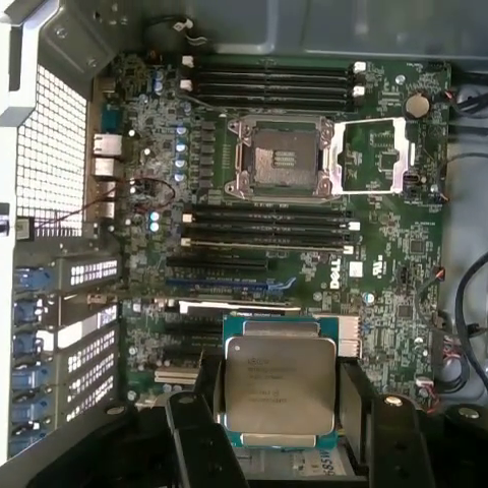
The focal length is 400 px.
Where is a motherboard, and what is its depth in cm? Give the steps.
Location: (281, 175)
Opposite edges: (115, 229), (441, 232)
Size in the image = sqrt((441 - 115)^2 + (232 - 229)^2) = 326 px
True size ≈ 29.3 cm
Distance from the camera = focal length * true size / size in the image = 400 * 29.3 / 326 = 36.0 cm
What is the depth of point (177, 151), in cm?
35.9
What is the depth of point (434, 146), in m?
0.35
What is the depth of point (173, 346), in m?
0.37
